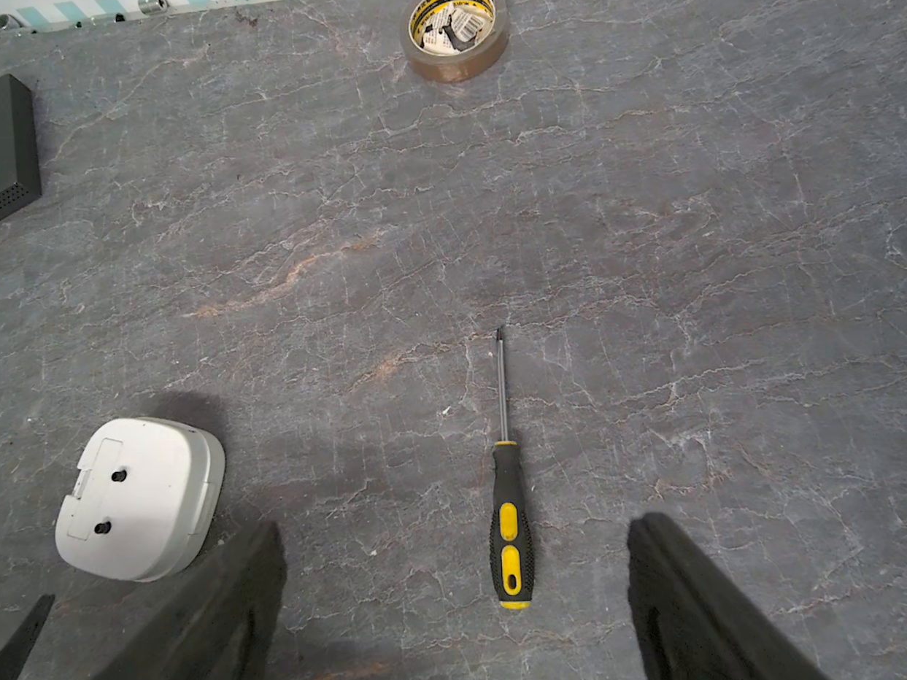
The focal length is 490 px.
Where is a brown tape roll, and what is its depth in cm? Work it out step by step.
Pixel: (460, 66)
Edge pixels: (400, 32), (508, 32)
Span in pixels = 508 − 400 = 108 px
True span ≈ 10.3 cm
Distance = focal length × true span ÷ span in pixels = 490 × 10.3 ÷ 108 = 46.7 cm
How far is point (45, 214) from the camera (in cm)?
49.0
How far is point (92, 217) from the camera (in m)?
0.48
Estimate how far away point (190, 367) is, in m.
0.40
